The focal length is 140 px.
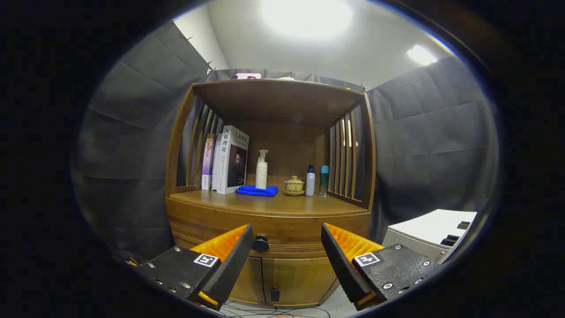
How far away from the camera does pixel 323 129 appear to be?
0.683 meters

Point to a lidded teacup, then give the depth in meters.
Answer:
(294,185), 0.526 meters

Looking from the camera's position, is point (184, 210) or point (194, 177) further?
point (194, 177)

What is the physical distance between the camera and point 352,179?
1.363 ft

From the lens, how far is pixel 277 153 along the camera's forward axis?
659mm

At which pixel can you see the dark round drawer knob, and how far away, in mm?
(260,243), 243 mm

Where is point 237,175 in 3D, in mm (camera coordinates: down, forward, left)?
(47, 527, 186)

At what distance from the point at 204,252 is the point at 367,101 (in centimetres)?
48.7

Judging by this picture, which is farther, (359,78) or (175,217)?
(359,78)

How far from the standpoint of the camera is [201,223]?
0.276 metres

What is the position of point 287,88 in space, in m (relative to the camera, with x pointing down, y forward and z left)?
(-0.250, 0.359, -0.002)

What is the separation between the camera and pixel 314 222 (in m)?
0.288

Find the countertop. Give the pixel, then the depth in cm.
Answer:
[309, 204], 39.9 cm

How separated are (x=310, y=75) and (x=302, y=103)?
1.098m

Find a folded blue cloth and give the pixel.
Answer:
[257, 191]

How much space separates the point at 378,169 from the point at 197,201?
1.193 metres

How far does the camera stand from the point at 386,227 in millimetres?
850

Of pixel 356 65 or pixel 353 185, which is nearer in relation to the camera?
pixel 353 185

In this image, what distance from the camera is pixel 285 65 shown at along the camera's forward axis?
1.594 m

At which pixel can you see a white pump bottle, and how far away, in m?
(261, 170), 0.546 m

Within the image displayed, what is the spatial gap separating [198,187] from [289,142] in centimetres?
44.9

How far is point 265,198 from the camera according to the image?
451mm
